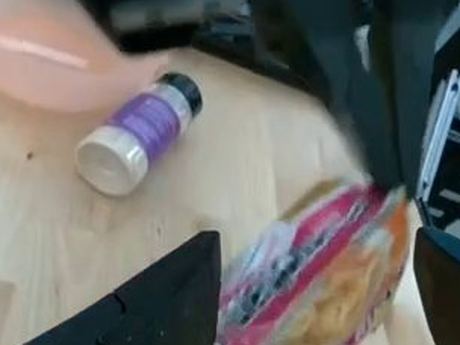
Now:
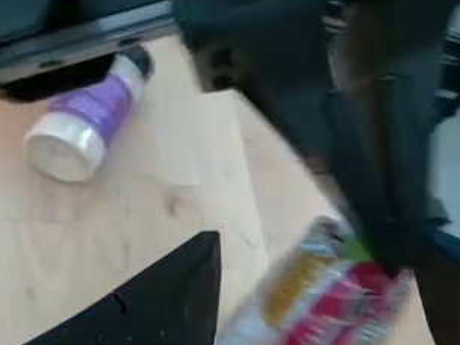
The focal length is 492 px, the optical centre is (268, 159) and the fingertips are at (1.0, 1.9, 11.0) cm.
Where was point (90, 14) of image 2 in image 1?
out of view
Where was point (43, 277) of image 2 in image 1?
[70, 276]
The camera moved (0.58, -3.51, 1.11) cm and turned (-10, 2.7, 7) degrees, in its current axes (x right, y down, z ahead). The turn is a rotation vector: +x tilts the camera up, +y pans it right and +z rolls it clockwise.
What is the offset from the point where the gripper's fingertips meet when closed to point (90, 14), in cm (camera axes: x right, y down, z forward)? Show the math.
Match in image 1: out of view, so can't triangulate
Depth ≈ 11.8 cm
Right of the camera = (x - centre x) * depth / focal length = (90 - 268) * 11.8 / 492 = -4.3 cm
Down from the camera = (y - centre y) * depth / focal length = (14 - 159) * 11.8 / 492 = -3.5 cm
Offset = (right, down, depth) - fingertips = (-4.3, -3.5, 11.8) - (1.0, 1.9, 11.0) = (-5.3, -5.4, 0.8) cm
Between the fingers? no
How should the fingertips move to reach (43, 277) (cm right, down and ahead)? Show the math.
Match in image 1: (70, 276)
Lens distortion: small
Corrected for the turn = (70, 276) rotated by (10, -2.7, -7) degrees = (59, 214)
Disparity in y = 214 - 277 = -63 px
Pixels from centre = 214 - 159 = 55 px
Depth = (focal length * move down - pixels from centre * move ahead) / disparity = (492 * (-3.51) - 55 * 1.11) / (-63) = (-1726.92 - 61.05) / (-63) = -1787.97 / (-63) = 28.4 cm
Right of the camera = (x - centre x) * depth / focal length = (43 - 268) * 28.4 / 492 = -13.0 cm
Down from the camera = (y - centre y) * depth / focal length = (277 - 159) * 28.4 / 492 = 6.8 cm
Offset = (right, down, depth) - fingertips = (-13.0, 6.8, 28.4) - (1.0, 1.9, 11.0) = (-14.0, 4.9, 17.4) cm
Between the fingers? no
